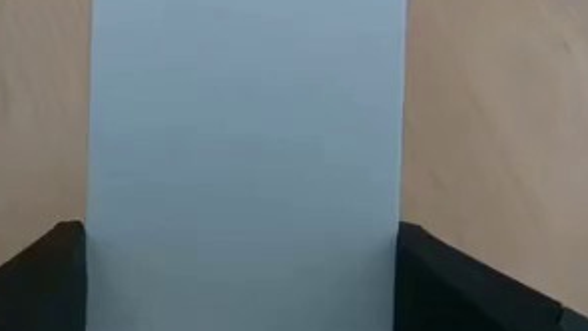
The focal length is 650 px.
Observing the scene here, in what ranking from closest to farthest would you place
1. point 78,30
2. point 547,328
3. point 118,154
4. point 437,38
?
point 547,328 → point 118,154 → point 78,30 → point 437,38

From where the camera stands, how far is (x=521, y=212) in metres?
0.216

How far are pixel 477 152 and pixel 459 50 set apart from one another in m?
0.032

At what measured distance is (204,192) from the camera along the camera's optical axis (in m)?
0.102

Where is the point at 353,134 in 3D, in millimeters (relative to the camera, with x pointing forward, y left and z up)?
(106, -9, 5)

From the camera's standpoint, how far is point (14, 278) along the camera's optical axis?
78mm

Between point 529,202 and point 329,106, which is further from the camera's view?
point 529,202

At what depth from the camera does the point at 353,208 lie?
10.6 centimetres

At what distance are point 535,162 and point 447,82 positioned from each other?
0.037 metres

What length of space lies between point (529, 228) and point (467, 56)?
0.185ft

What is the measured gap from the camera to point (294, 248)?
105mm

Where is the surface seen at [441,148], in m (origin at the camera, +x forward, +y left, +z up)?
(0.211, -0.044, 0.005)

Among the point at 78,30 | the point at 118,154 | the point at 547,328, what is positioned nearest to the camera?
the point at 547,328

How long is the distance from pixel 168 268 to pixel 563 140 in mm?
160

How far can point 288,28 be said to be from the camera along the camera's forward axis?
104mm

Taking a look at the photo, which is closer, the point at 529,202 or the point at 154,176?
the point at 154,176

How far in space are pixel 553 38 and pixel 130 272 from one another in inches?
6.81

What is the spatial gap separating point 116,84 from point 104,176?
0.015 m

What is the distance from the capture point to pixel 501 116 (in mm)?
217

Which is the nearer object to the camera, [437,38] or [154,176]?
[154,176]

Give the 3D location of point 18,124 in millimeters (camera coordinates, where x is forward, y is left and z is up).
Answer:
(177, 80, 12)

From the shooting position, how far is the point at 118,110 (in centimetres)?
10.0

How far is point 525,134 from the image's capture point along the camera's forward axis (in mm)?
218
